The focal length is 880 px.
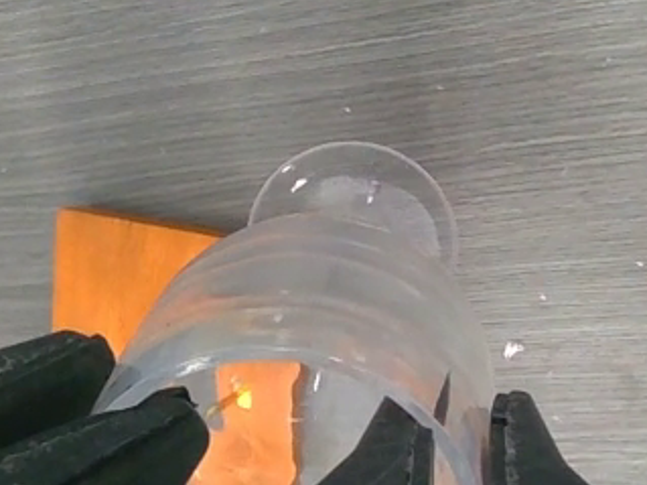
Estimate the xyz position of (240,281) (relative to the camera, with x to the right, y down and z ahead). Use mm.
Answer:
(-13, 7, 151)

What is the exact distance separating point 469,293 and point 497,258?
0.067ft

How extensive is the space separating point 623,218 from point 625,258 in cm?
1.8

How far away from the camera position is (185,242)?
423 millimetres

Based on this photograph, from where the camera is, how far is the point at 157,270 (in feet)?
1.415

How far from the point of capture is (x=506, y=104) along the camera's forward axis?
0.378 meters

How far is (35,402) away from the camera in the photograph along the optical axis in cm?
12.4

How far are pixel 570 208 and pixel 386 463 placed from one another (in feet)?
0.942

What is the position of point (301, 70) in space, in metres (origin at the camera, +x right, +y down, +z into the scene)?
(-0.008, -0.078, 0.414)

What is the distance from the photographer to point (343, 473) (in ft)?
0.336

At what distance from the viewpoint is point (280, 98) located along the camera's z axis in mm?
420

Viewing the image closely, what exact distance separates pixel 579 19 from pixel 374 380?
27.7 cm

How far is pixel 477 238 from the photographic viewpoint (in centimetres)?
38.8

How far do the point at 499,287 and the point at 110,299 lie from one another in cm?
18.7

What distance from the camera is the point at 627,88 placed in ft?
1.170

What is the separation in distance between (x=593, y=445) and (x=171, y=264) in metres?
0.212

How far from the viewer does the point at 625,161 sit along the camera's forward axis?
0.359 m

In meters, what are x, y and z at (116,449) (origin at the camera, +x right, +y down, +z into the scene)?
(-0.025, 0.026, 0.115)
